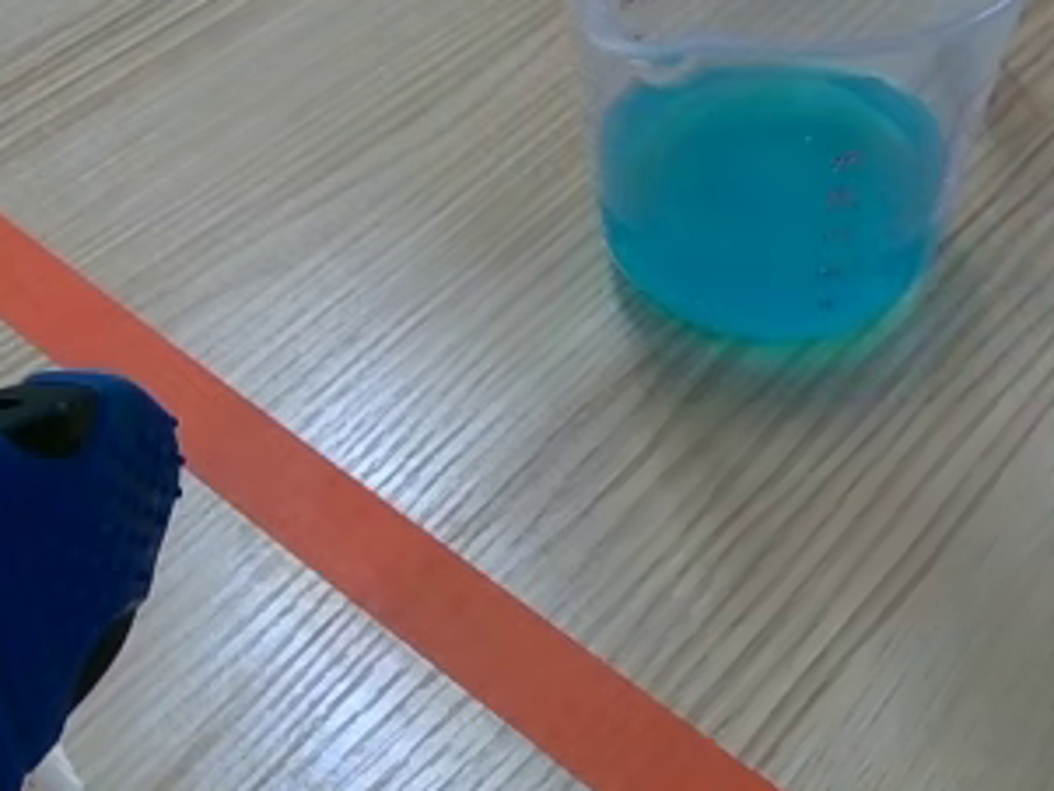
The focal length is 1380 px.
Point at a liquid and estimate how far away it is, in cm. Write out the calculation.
Position in the image: (768, 190)
Opposite edges: (604, 204), (940, 204)
Size in pixels = 940 - 604 = 336 px
Real size ≈ 6.7 cm
Distance from the camera = focal length · real size / size in pixels = 1380 · 6.7 / 336 = 27.5 cm
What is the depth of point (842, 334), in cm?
29.3
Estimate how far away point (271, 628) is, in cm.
25.2
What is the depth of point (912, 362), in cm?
28.9
